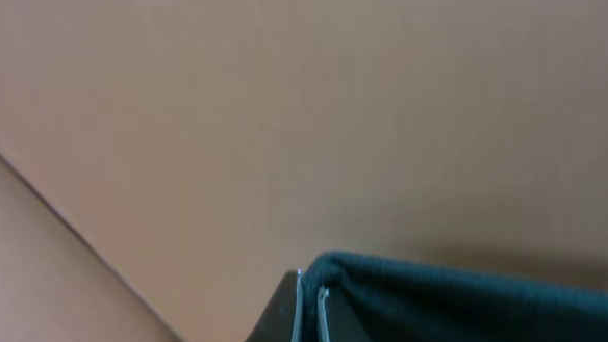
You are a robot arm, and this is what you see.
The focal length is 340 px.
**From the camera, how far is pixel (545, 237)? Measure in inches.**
12.9

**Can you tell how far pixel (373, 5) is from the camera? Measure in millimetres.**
225

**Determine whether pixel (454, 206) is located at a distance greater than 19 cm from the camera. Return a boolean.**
True

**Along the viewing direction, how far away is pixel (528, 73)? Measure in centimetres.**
23.1

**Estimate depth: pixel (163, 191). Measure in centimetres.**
41.1

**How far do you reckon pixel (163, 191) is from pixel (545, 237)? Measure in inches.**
16.5

